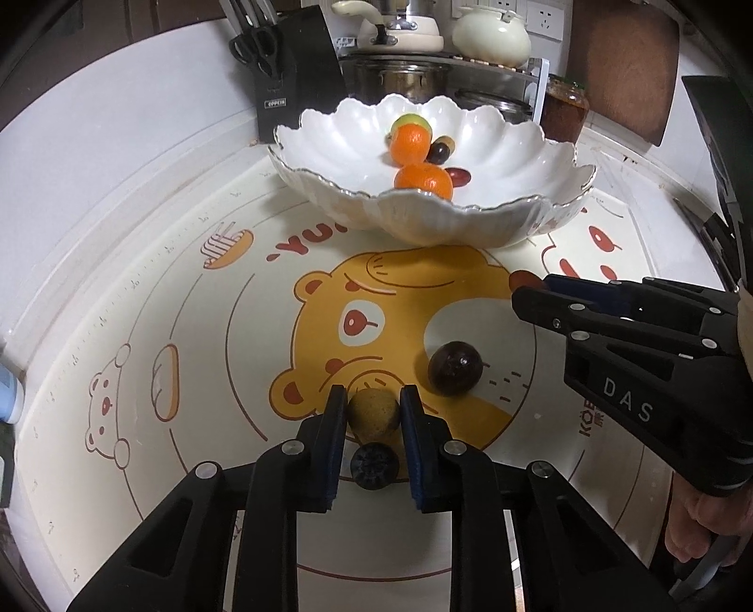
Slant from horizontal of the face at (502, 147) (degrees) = 50 deg
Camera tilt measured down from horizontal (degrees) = 52 deg
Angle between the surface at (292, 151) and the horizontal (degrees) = 58 deg
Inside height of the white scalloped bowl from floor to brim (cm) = 6 cm
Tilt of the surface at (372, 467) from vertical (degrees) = 82 deg
